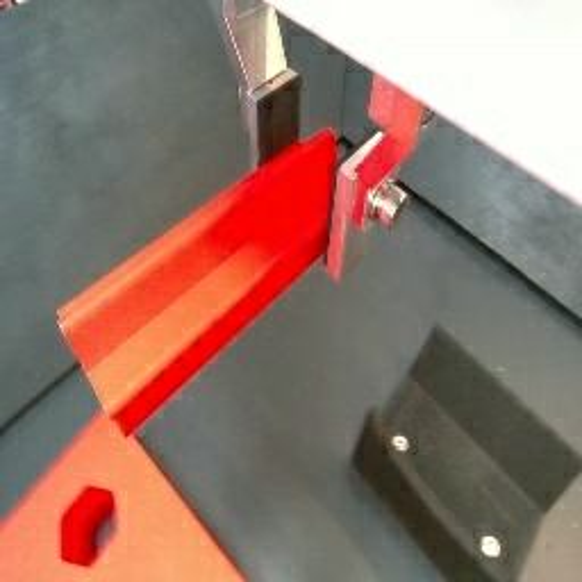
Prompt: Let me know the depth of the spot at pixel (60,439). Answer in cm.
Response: 29.1cm.

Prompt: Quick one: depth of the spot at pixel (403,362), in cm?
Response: 31.9cm.

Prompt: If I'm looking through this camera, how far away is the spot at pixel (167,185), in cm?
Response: 34.6cm.

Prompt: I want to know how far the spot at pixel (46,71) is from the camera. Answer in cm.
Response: 29.5cm.

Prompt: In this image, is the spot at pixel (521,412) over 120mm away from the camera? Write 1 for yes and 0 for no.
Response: 1

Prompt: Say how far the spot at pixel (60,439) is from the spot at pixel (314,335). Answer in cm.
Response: 22.6cm.

